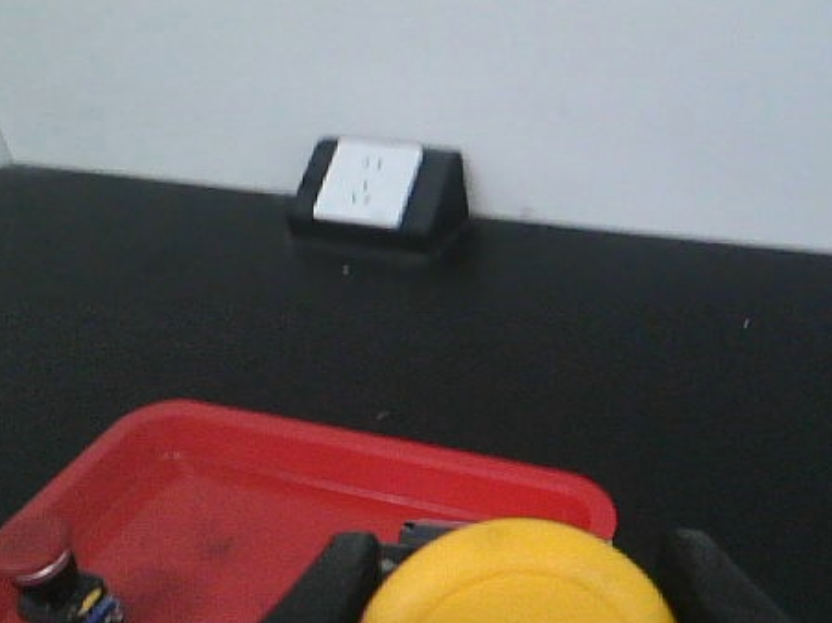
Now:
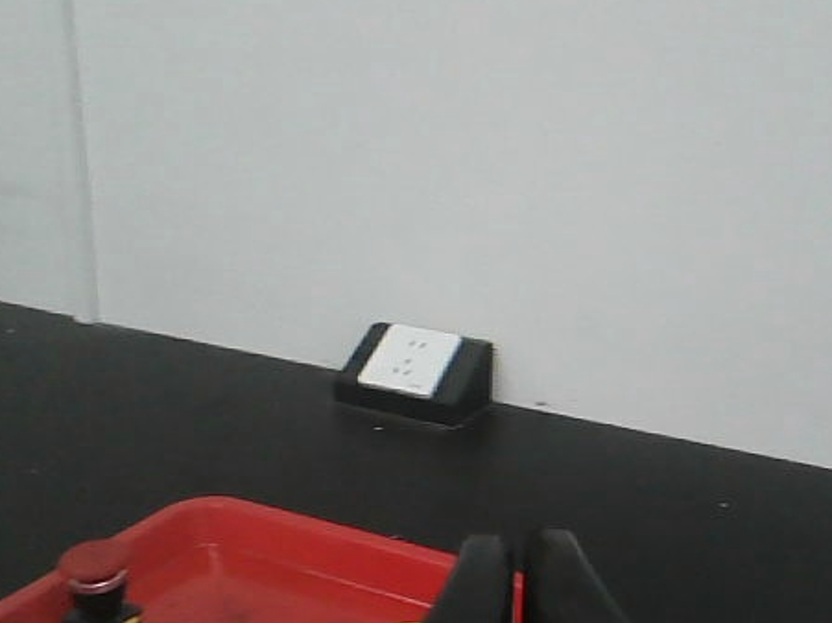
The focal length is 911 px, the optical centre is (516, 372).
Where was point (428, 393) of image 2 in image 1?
[394, 223]
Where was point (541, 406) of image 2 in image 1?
[527, 214]
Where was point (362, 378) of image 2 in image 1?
[317, 210]
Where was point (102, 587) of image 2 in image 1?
[46, 574]
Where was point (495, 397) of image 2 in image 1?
[474, 209]
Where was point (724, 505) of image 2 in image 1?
[740, 324]
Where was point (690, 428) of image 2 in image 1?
[695, 226]
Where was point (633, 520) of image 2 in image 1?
[642, 357]
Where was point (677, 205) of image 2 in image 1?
out of view
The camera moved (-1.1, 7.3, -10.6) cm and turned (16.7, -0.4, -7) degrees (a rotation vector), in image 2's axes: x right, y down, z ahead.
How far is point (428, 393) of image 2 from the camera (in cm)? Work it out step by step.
Same point in image 1: (394, 223)
Lens distortion: small
Without the rotation = (394, 223) rotated by (-16.7, 0.4, 7) degrees = (404, 477)
Parallax in y = 477 - 393 = 84 px
Pixels from centre = 477 - 372 = 105 px
Depth = (focal length × move down - pixels from centre × move ahead) / parallax = (911 × 7.3 - 105 × (-10.6)) / 84 = (6650.3 - (-1113)) / 84 = 7763.3 / 84 = 92.4 cm
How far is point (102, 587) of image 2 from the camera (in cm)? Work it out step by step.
Same point in image 1: (46, 574)
Lens distortion: small
Without the rotation = (46, 574) rotated by (-16.7, 0.4, 7) degrees = (-36, 810)
Parallax in y = 810 - 587 = 223 px
Pixels from centre = 810 - 372 = 438 px
Depth = (focal length × move down - pixels from centre × move ahead) / parallax = (911 × 7.3 - 438 × (-10.6)) / 223 = (6650.3 - (-4642.8)) / 223 = 11293.1 / 223 = 50.6 cm
